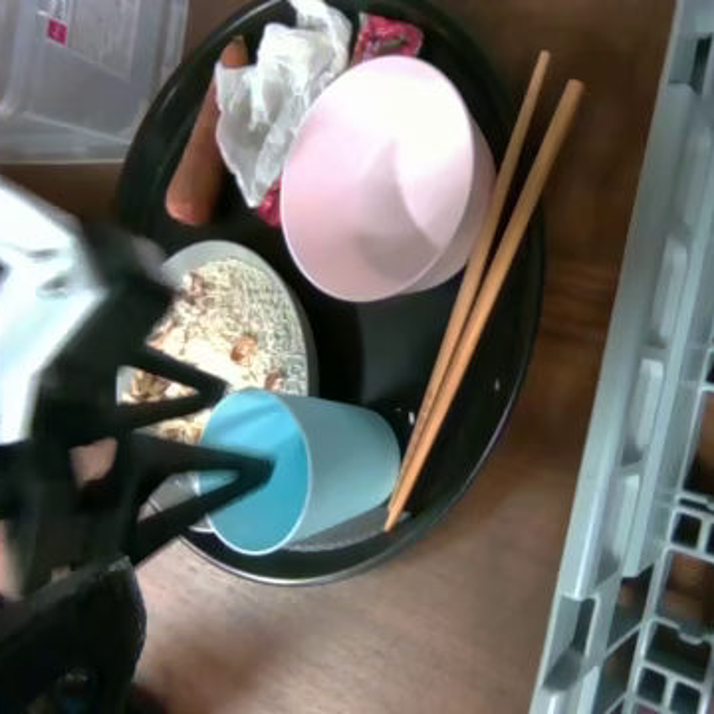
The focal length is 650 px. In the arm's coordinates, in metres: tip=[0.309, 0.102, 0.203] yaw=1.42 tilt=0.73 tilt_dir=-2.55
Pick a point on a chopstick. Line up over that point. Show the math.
Chopstick: pixel (564, 112)
Where the gripper would land: (695, 475)
Gap right in the image ≈ -0.049 m
Gap up in the image ≈ 0.160 m
Image right, in the arm's axes = (cos(yaw), sin(yaw)) = (cos(1.42), sin(1.42)) = (0.150, 0.989)
Image up, in the arm's axes = (-sin(yaw), cos(yaw)) = (-0.989, 0.150)
Move = gap right × image right + gap up × image up = -0.049 × (0.150, 0.989) + 0.160 × (-0.989, 0.150) = (-0.166, -0.024) m
Target = tip + move = (0.309, 0.102) + (-0.166, -0.024) = (0.143, 0.078) m
Distance to move = √((-0.166)² + (-0.024)²) = 0.168 m
Lined up to begin with (within 0.02 m)? 0.168 ≥ 0.02, so no
